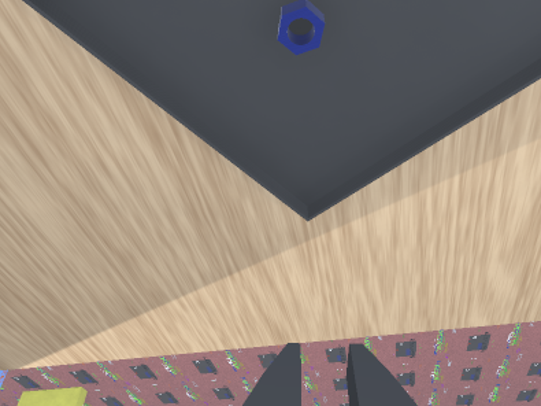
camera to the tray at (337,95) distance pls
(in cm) 31.5 cm
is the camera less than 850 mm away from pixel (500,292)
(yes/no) yes
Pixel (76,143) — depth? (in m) 0.354 m
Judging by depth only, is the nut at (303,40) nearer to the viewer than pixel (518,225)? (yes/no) yes
